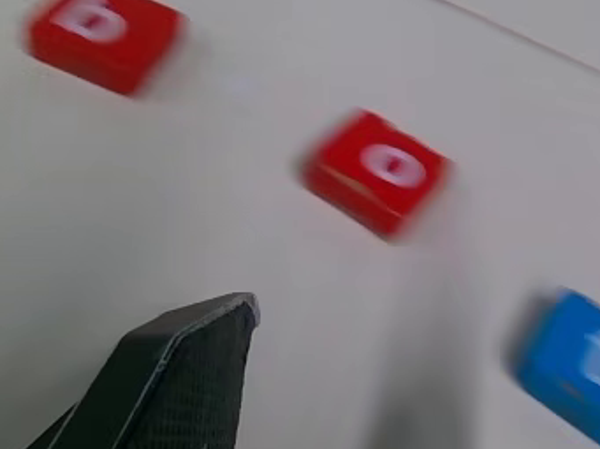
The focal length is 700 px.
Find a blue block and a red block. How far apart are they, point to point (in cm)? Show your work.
Blue block: at (588, 363), depth ≈ 16.2 cm
Red block: at (108, 36), depth ≈ 18.1 cm
Gap across the image ≈ 14.6 cm
Depth gap = 18.1 - 16.2 = 1.9 cm
Total distance = sqrt(gap across the image^2 + depth gap^2) = sqrt(14.6^2 + 1.9^2) = 14.7 cm
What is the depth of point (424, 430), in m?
0.152
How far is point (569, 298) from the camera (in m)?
0.173
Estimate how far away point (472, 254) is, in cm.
19.6
